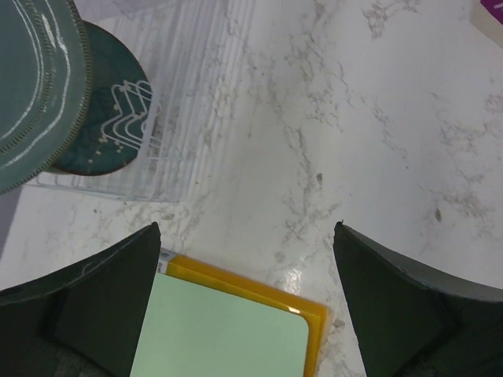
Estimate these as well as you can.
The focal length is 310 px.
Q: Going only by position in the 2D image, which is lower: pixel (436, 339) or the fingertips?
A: pixel (436, 339)
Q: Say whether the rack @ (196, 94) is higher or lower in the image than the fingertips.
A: higher
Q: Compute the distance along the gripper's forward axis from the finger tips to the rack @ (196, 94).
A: 0.360 meters
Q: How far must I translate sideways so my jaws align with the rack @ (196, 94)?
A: left: 0.082 meters
